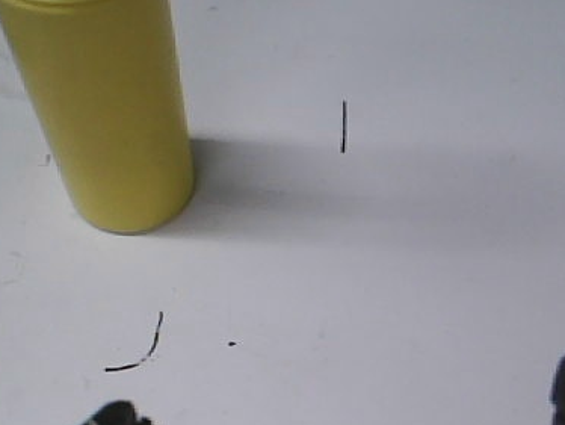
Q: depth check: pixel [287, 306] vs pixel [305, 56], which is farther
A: Pixel [305, 56]
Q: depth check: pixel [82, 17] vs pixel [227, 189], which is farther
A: Pixel [227, 189]
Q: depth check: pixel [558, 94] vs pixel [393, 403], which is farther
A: Pixel [558, 94]
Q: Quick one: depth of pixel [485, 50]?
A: 45.4cm
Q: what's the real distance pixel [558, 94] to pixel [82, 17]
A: 28.7cm
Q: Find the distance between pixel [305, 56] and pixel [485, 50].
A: 11.1cm
